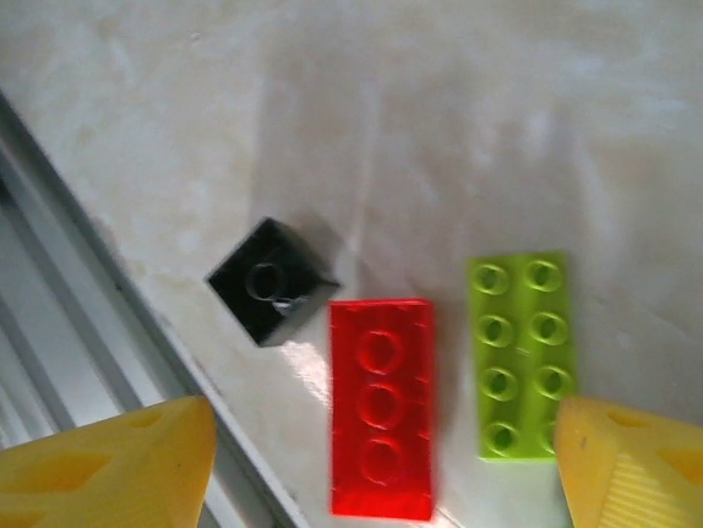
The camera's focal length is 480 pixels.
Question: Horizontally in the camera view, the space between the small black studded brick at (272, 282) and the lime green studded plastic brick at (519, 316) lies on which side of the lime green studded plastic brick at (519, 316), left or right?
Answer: Left.

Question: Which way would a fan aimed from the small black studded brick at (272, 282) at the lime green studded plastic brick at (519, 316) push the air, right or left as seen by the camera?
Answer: Right.

